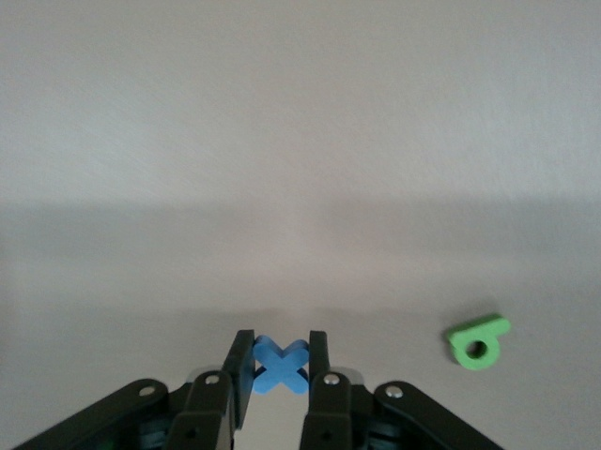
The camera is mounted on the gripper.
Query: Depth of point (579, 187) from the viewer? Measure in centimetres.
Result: Maybe 19.0 cm.
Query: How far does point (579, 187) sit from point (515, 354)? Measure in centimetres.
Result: Straight line: 9.7 cm.
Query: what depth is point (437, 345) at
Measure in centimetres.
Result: The depth is 20.4 cm.
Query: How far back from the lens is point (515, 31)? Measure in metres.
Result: 0.183 m.
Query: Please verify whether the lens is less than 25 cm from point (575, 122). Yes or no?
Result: yes
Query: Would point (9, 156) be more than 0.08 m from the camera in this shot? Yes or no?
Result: yes
